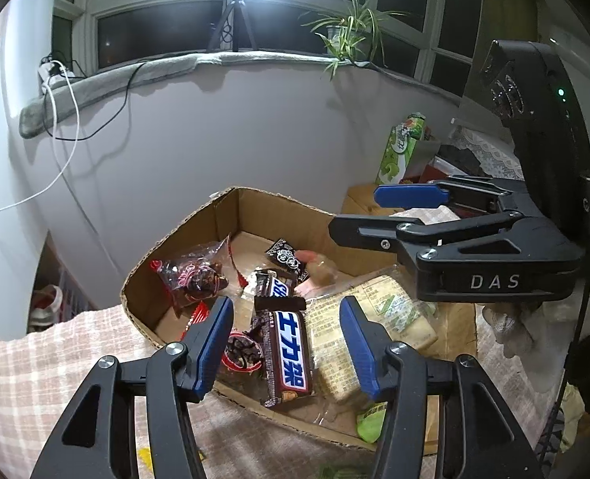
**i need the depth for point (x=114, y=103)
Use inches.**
Point (x=114, y=103) sits about 13.1in away.

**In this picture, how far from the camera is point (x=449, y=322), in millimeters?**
Approximately 188mm.

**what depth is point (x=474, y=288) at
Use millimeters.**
Somewhere near 71mm.

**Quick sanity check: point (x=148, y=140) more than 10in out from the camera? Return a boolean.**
True

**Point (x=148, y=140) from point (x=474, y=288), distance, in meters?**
That's roughly 0.574m.

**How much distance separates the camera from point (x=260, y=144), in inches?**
Approximately 22.8in.

